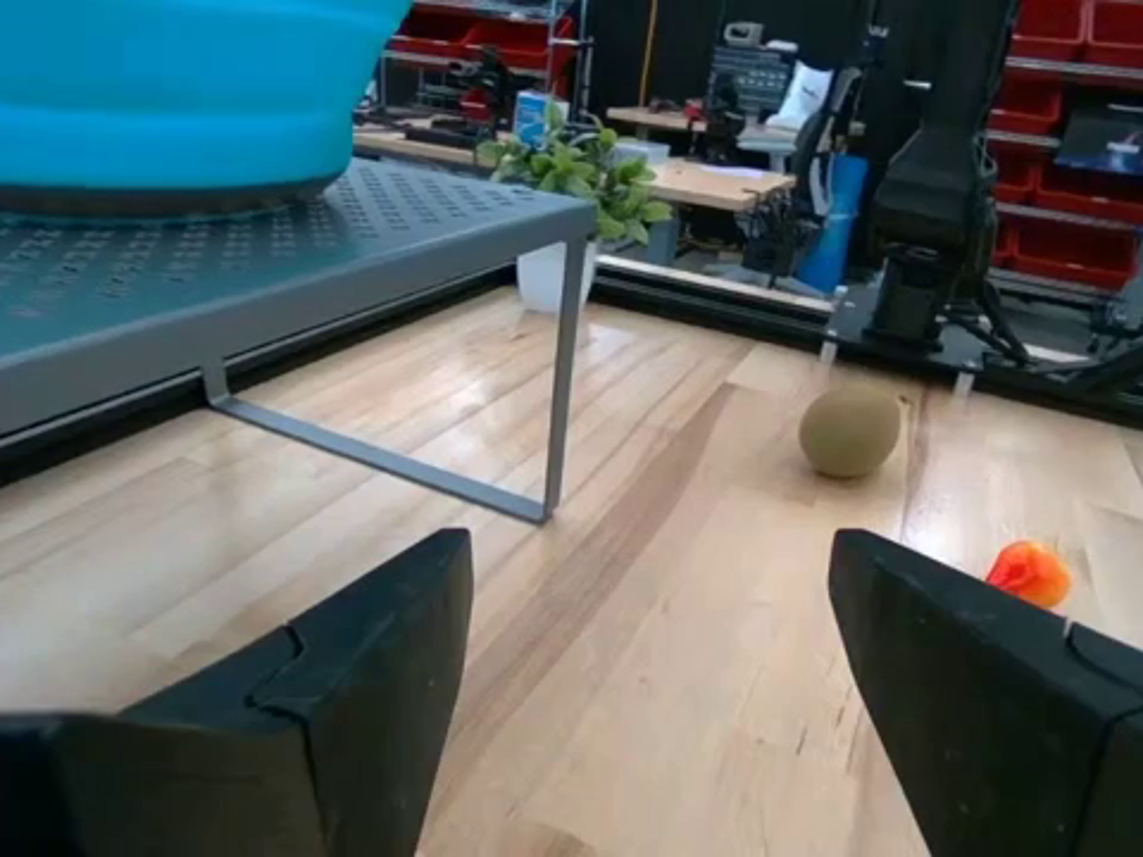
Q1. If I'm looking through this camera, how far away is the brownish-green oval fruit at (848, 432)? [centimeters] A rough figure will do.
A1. Around 44 centimeters.

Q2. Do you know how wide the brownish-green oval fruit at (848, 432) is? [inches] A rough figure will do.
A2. Around 2 inches.

